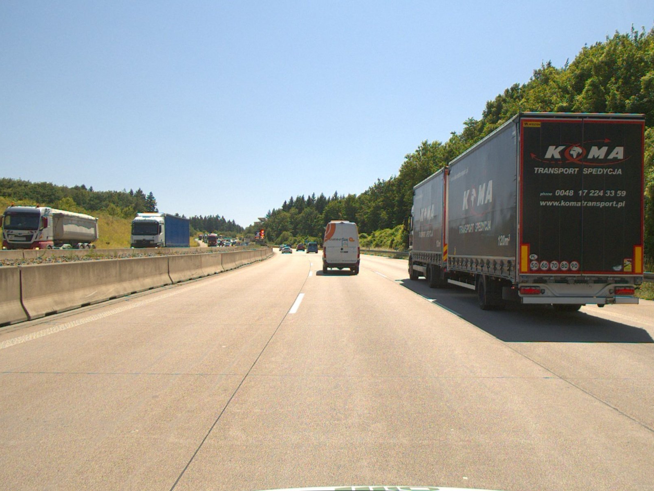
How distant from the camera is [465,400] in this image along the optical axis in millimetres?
6723

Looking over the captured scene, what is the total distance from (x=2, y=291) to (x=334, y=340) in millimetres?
6240

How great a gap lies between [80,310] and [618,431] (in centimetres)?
1292

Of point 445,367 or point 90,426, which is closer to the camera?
point 90,426

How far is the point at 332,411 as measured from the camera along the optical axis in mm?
6218

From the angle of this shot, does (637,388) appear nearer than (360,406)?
No

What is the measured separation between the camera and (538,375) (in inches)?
317

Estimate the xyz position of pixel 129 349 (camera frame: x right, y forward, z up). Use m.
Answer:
(-2.86, 9.72, -1.44)

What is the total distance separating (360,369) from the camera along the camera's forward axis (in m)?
8.38

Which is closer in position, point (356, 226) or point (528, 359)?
point (528, 359)

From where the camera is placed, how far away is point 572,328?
12.7m

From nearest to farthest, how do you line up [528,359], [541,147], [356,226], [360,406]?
[360,406] → [528,359] → [541,147] → [356,226]

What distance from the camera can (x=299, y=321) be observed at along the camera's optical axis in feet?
45.1

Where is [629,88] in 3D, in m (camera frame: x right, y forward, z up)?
(16.63, 35.65, 8.23)

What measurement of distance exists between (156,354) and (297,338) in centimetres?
261

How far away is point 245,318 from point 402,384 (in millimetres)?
7064

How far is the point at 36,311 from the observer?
43.8 feet

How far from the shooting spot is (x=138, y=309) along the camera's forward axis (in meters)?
16.1

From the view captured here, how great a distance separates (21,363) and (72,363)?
65 cm

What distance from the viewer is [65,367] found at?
27.6 feet

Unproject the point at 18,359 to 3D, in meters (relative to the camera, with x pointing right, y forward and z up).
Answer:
(-4.12, 8.97, -1.45)

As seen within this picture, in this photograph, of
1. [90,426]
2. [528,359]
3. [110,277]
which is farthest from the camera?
[110,277]

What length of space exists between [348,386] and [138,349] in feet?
13.1
